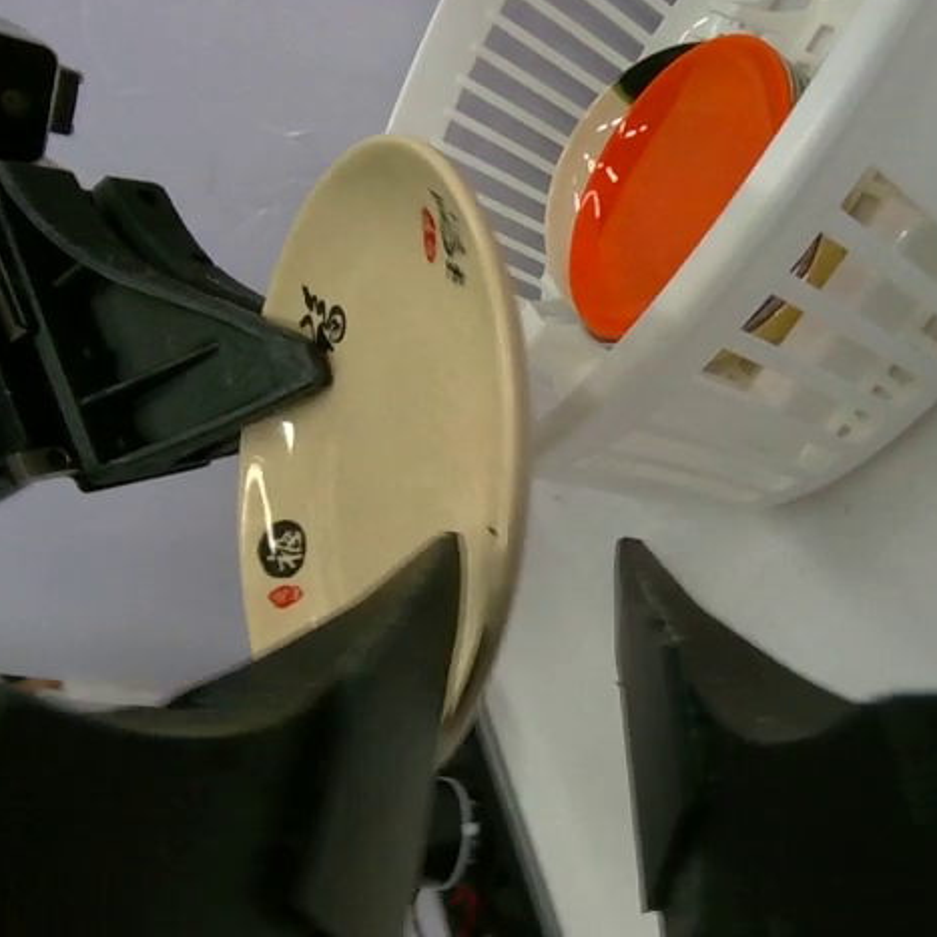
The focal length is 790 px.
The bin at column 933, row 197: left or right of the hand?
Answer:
right
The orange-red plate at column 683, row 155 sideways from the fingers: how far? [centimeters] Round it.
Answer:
right 6 centimeters
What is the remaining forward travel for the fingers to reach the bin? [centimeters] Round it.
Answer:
13 centimeters
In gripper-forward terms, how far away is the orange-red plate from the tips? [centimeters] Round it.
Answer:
28 centimeters
